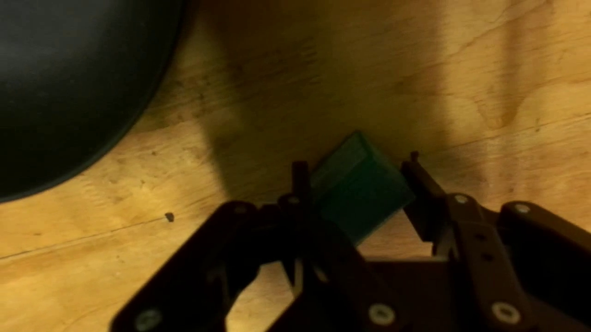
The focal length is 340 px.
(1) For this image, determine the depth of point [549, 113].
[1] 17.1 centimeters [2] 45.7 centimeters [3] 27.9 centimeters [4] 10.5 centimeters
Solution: 1
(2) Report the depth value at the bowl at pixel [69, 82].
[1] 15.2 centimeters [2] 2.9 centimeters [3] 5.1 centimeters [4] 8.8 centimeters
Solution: 1
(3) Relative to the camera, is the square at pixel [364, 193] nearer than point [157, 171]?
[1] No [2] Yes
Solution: 2
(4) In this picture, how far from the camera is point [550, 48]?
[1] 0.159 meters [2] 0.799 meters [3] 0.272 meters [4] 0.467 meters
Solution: 1
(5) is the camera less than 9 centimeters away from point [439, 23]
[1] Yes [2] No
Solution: 2
